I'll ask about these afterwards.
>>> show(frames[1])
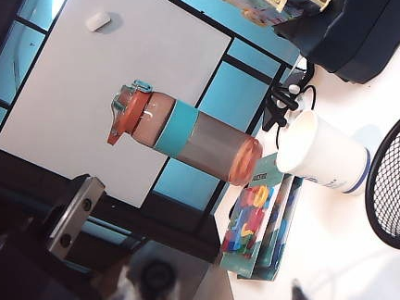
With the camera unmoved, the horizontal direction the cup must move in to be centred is left.
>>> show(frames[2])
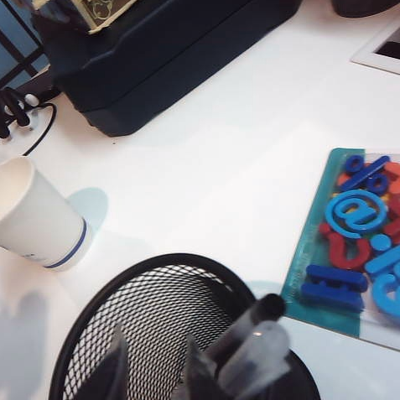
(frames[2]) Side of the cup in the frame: left.
